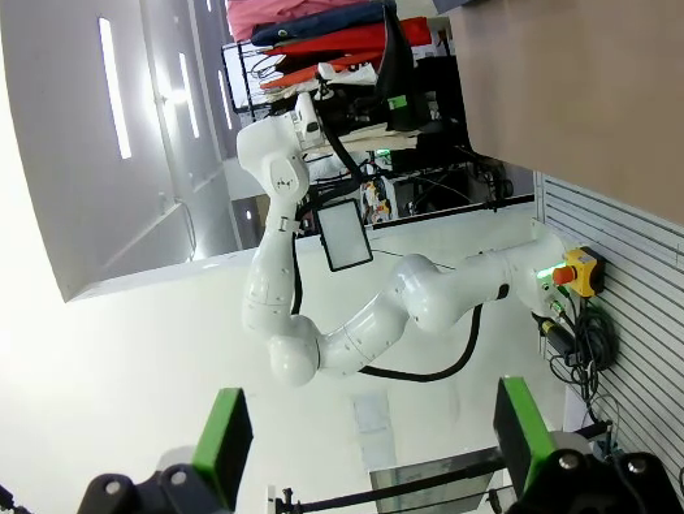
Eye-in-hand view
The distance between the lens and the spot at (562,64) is 62.9 centimetres.
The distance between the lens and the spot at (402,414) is 219.4 centimetres.
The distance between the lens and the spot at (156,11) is 389.5 centimetres.
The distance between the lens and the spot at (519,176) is 289.4 centimetres.
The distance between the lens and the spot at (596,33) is 52.0 centimetres.
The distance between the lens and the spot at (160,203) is 355.7 centimetres.
